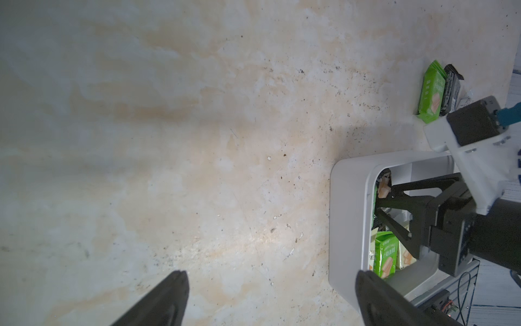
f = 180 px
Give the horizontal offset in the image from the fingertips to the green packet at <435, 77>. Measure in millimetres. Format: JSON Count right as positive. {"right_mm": 264}
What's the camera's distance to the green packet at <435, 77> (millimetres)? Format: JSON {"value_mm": 279}
